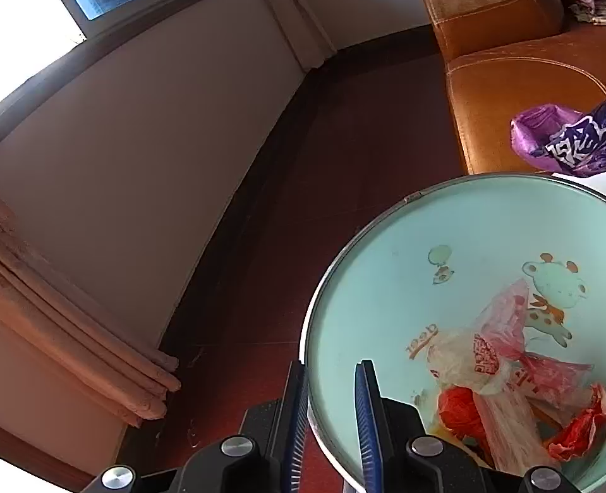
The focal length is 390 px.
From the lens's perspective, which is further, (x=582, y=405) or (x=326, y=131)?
(x=326, y=131)

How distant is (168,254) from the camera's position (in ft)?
3.982

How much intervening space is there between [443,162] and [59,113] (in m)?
1.242

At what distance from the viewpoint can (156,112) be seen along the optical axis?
123.6 centimetres

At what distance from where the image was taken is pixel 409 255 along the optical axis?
0.281 meters

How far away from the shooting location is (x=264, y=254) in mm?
1379

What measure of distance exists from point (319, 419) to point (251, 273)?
1.158 m

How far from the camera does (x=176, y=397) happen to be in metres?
1.056

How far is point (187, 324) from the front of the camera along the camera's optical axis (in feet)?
3.922

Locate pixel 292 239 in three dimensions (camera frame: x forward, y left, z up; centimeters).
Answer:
(136.7, 3.5, 2.6)

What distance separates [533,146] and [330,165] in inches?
59.87

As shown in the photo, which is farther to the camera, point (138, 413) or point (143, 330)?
point (143, 330)

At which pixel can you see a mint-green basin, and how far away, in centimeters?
(454,240), 28.2 centimeters

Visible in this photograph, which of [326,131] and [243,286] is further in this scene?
[326,131]

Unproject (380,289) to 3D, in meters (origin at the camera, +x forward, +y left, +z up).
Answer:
(0.273, -0.055, -0.030)

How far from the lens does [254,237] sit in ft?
4.857

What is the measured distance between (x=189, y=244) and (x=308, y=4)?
5.960 ft

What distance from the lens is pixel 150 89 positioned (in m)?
1.216
